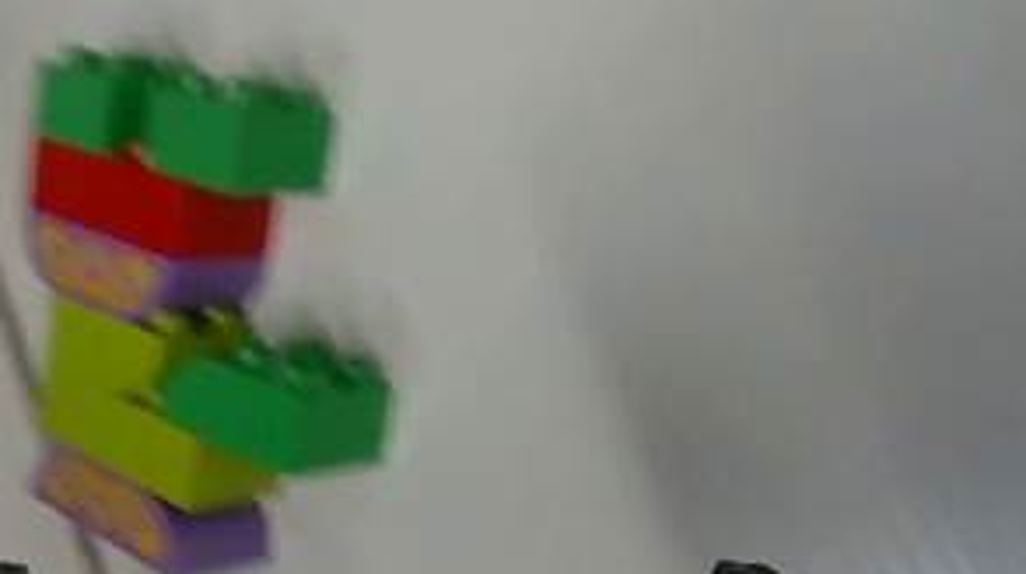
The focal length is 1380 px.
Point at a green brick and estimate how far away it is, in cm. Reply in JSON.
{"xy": [243, 141], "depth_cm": 30.9}
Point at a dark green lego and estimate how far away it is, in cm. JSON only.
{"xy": [306, 407], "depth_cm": 30.3}
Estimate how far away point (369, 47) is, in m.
0.318
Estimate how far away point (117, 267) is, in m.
0.339
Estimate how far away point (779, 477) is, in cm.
25.8
